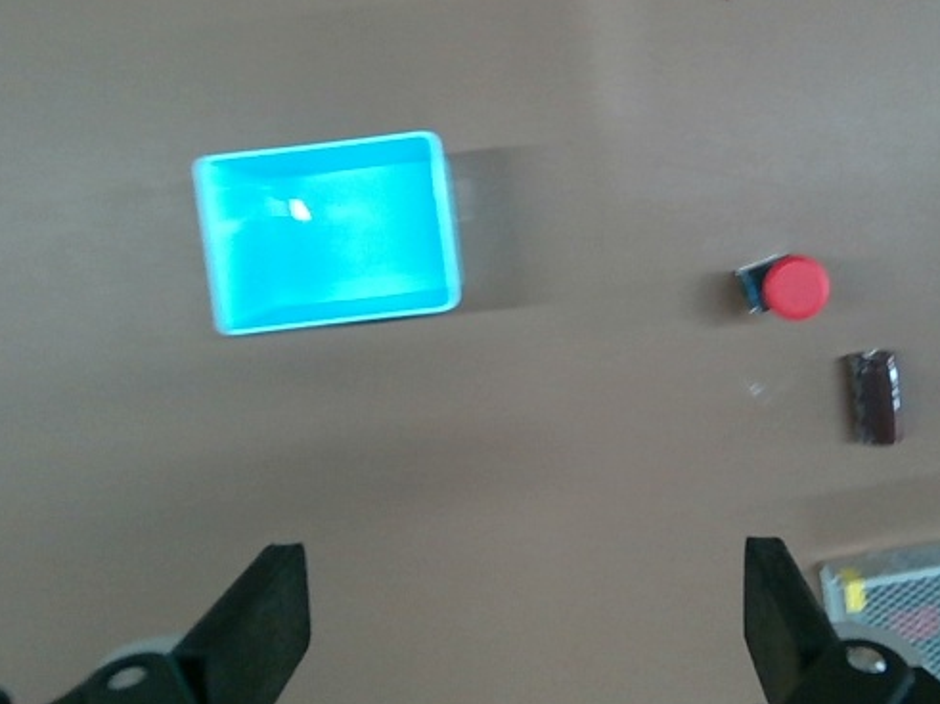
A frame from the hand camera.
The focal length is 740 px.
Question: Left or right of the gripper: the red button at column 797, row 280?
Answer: Right.

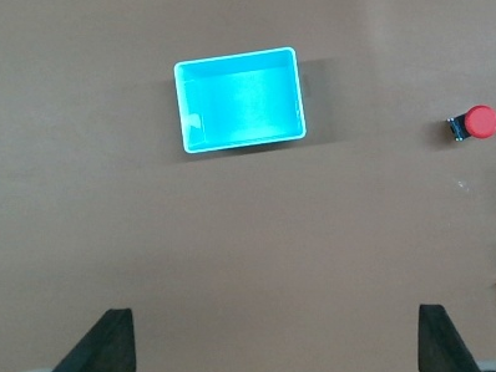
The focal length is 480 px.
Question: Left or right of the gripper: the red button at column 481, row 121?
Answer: Right.

